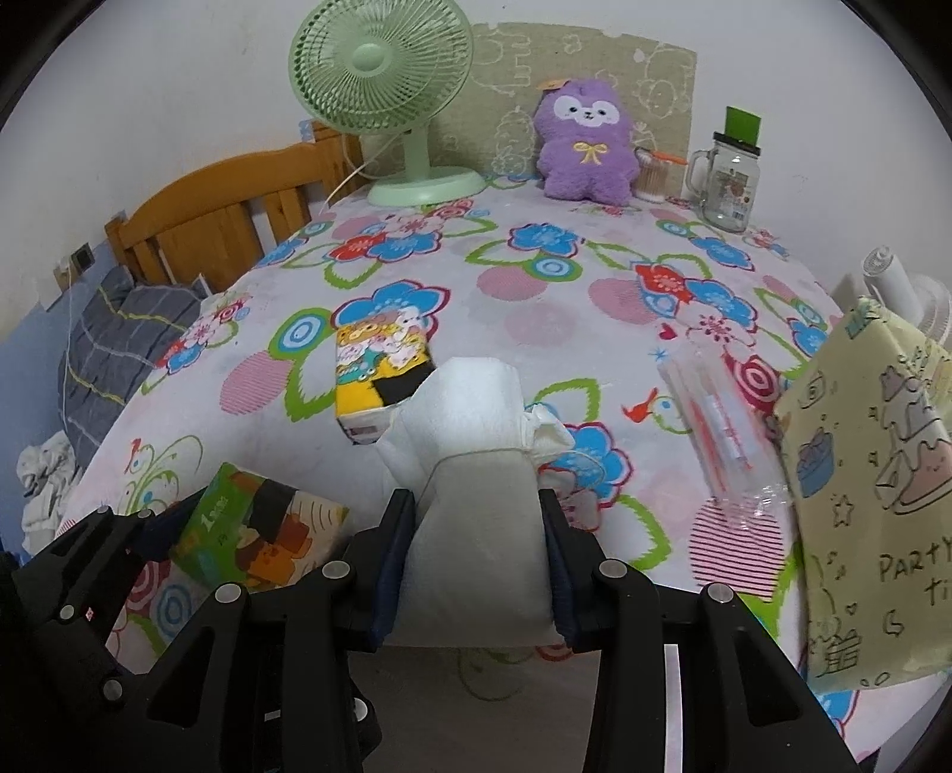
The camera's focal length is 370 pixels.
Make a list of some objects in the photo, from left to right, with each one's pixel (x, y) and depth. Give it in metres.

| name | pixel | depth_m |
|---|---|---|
| wooden chair | [201, 222] | 0.611 |
| yellow small box | [382, 359] | 0.181 |
| purple plush toy | [586, 151] | 0.371 |
| clear plastic jar | [651, 185] | 0.422 |
| glass mason jar mug | [726, 195] | 0.347 |
| clear plastic packet | [742, 470] | 0.131 |

